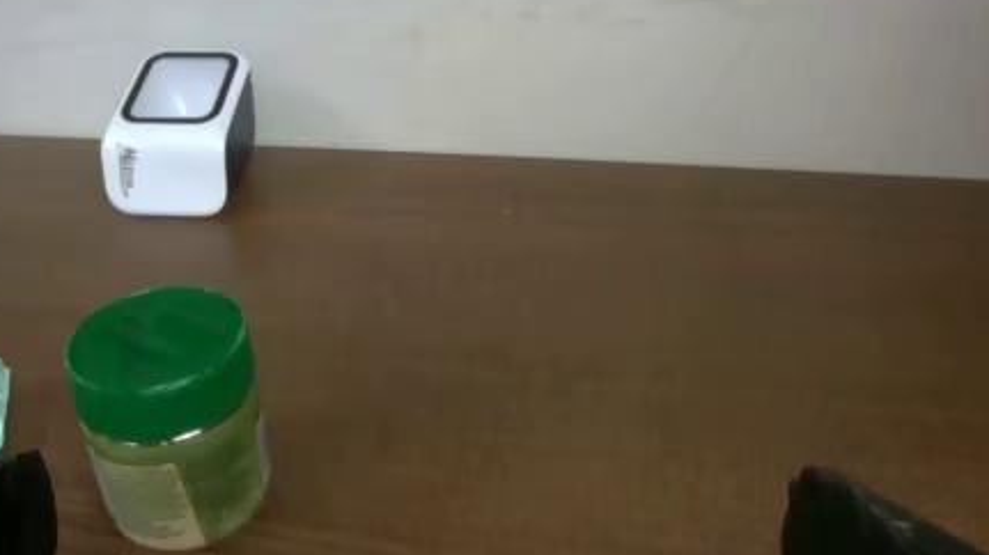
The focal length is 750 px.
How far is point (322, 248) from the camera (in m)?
0.50
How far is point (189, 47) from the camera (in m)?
0.63
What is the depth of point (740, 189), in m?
0.57
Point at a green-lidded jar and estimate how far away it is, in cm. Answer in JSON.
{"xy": [159, 358], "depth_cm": 26.1}
